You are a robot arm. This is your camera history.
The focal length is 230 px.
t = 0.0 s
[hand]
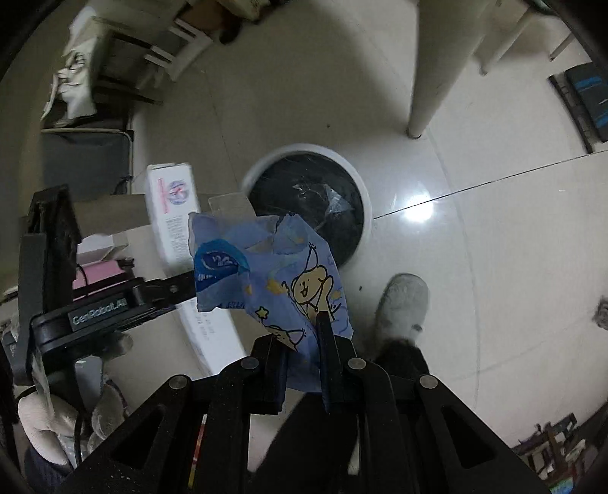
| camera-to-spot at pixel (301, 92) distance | 53cm |
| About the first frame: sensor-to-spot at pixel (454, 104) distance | 39cm |
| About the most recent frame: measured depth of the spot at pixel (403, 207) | 50cm |
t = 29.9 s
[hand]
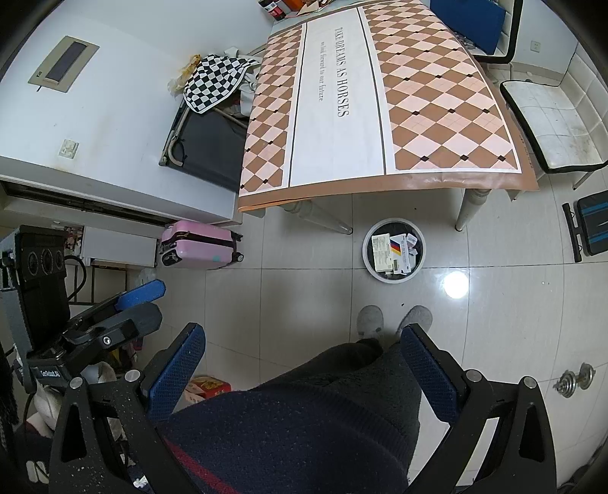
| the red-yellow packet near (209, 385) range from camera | 145cm |
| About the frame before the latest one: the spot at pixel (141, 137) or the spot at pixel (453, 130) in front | the spot at pixel (453, 130) |
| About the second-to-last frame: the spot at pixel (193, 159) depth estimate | 69cm |
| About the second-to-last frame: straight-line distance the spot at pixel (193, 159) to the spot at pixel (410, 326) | 82cm |
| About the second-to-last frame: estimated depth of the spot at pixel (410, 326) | 49cm |
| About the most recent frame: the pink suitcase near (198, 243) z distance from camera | 130cm |
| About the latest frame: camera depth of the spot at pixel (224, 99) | 108cm |
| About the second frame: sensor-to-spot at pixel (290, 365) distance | 128cm |
